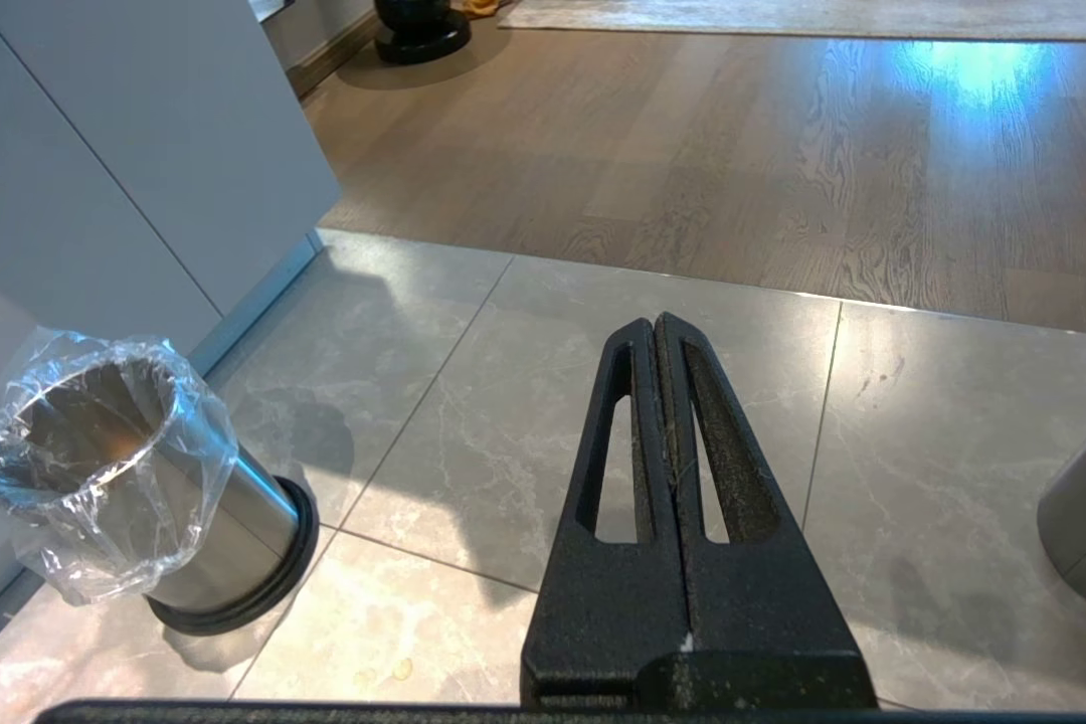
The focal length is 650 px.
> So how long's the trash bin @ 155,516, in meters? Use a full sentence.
The longest visible dimension of the trash bin @ 155,516 is 0.382 meters.
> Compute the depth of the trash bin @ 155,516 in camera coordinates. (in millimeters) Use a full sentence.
From the lens, the trash bin @ 155,516 is about 633 millimeters away.
